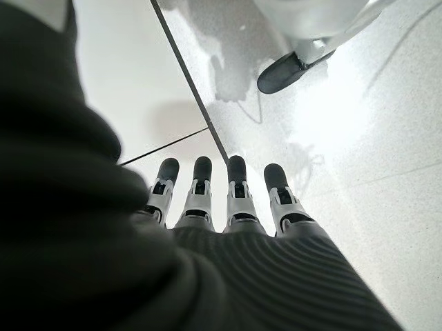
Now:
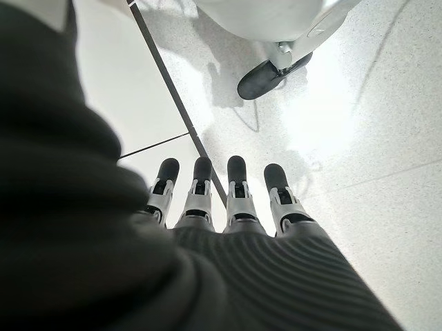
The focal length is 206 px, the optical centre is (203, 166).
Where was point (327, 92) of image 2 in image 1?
[350, 85]
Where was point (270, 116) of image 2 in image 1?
[290, 110]
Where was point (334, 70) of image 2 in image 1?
[359, 63]
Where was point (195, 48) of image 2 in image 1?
[215, 42]
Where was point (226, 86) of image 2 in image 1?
[245, 80]
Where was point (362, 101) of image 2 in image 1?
[387, 94]
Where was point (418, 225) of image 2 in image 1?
[439, 220]
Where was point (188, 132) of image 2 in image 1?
[207, 127]
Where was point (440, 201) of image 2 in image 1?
out of view
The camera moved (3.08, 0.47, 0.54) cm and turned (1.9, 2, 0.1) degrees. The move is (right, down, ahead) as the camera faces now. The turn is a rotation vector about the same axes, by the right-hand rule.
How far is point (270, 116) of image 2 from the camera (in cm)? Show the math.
Same point in image 1: (290, 110)
Lens distortion: small
Corrected for the turn = (290, 110) rotated by (-1.9, -2, -0.1) degrees = (281, 118)
Disparity in x = 281 - 270 = 11 px
Pixels from centre = 281 - 203 = 78 px
Depth = (focal length * move right - pixels from centre * move ahead) / disparity = (206 * 3.08 - 78 * 0.54) / 11 = (634.48 - 42.12) / 11 = 592.36 / 11 = 53.9 cm
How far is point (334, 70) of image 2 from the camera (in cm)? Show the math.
Same point in image 1: (359, 63)
Lens distortion: small
Corrected for the turn = (359, 63) rotated by (-1.9, -2, -0.1) degrees = (346, 74)
Disparity in x = 346 - 334 = 12 px
Pixels from centre = 346 - 203 = 143 px
Depth = (focal length * move right - pixels from centre * move ahead) / disparity = (206 * 3.08 - 143 * 0.54) / 12 = (634.48 - 77.22) / 12 = 557.26 / 12 = 46.4 cm
